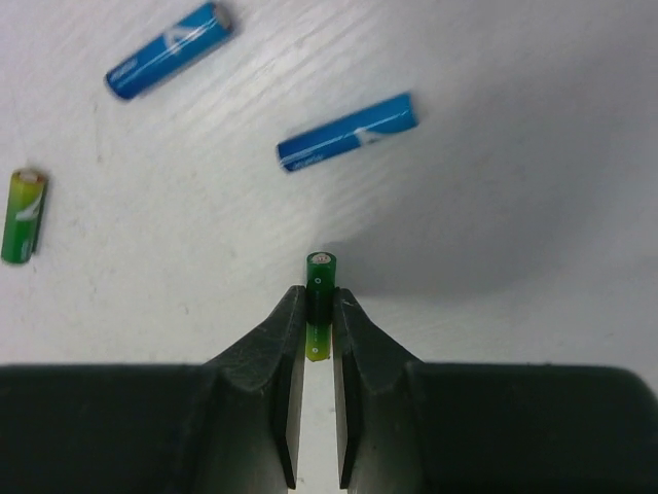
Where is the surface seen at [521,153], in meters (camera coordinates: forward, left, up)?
(0.121, -0.058, 0.027)

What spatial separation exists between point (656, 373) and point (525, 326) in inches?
1.99

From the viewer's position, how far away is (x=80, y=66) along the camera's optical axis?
13.2cm

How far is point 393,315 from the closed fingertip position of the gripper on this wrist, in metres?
0.030

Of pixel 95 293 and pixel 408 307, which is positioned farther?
pixel 95 293

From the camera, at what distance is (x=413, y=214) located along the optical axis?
13.5 cm

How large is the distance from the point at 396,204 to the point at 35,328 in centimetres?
18.5

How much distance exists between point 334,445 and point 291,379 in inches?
5.16

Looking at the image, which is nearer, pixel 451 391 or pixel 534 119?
pixel 451 391

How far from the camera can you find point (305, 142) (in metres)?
0.122

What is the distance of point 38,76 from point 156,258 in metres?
0.075

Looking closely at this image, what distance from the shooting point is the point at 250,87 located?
0.413 feet

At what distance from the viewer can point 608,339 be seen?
0.144 meters

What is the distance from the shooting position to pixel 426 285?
0.147m

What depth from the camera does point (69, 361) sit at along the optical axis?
20.3 cm

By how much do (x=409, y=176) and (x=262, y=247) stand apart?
0.060 m

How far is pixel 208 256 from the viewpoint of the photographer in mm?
158

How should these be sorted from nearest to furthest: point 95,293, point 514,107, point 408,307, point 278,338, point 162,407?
1. point 162,407
2. point 278,338
3. point 514,107
4. point 408,307
5. point 95,293

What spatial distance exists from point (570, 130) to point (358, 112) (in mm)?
61

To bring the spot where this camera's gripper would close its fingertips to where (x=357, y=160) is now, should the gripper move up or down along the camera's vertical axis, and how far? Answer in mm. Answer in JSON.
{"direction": "up", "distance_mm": 46}

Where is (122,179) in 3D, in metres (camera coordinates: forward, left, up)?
(0.149, 0.076, 0.024)

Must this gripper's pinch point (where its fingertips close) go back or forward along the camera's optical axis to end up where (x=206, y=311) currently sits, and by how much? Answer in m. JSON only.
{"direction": "forward", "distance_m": 0.022}

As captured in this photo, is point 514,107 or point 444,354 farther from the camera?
point 444,354

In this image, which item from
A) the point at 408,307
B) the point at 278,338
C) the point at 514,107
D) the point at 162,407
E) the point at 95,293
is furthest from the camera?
the point at 95,293

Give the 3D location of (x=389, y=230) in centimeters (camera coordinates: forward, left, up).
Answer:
(14.0, -2.1, 0.5)

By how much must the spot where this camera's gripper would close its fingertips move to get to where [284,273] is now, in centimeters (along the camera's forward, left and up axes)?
(0.6, 1.3, 0.8)

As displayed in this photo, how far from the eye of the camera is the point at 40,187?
5.97 inches
